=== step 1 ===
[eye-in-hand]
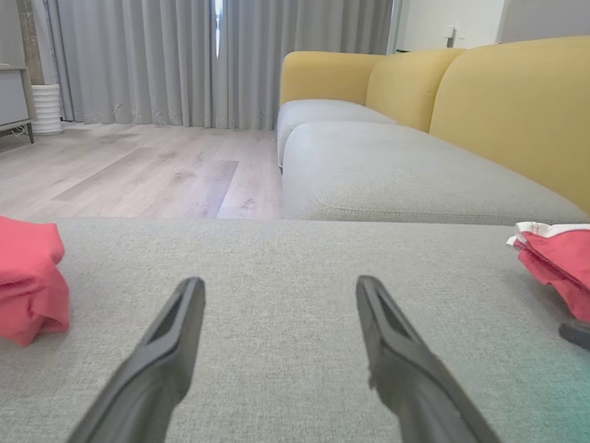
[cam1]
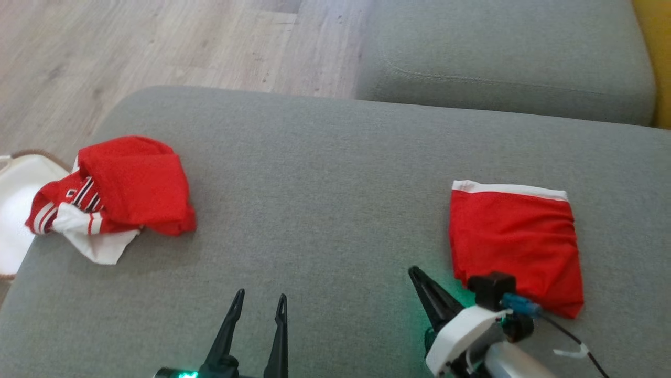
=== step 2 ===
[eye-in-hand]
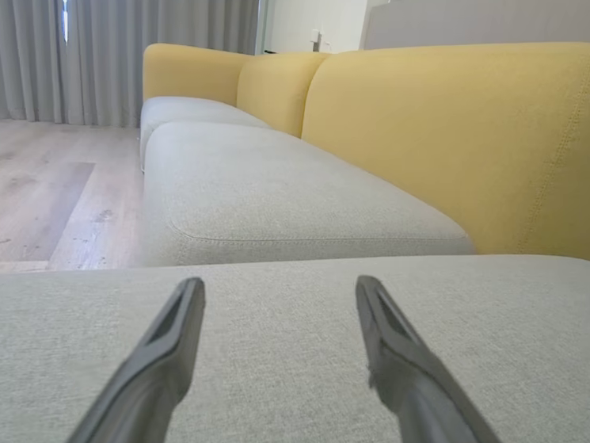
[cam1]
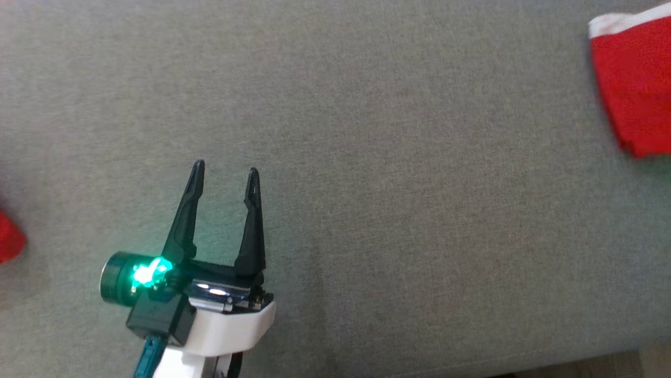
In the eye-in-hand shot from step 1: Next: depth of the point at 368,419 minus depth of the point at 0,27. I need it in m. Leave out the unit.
-2.53
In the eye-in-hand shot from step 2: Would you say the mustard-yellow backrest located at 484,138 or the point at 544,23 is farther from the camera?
point at 544,23
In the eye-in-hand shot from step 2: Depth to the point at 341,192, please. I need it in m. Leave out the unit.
0.73
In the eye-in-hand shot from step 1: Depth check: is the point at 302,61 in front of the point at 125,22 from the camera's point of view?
yes
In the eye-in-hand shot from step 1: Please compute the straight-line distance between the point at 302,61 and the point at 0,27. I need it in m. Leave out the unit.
2.18
